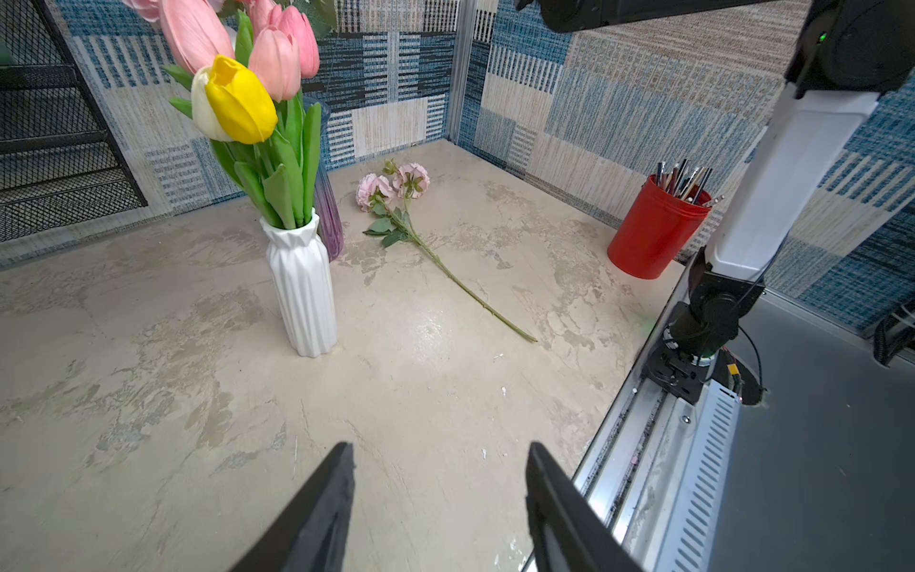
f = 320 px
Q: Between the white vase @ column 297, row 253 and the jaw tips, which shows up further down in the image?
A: The jaw tips
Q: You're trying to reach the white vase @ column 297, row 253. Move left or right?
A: Left
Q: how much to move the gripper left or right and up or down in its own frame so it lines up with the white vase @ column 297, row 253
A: Left: 0.141 m, then down: 0.033 m
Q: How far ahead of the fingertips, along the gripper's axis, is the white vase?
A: About 0.226 m
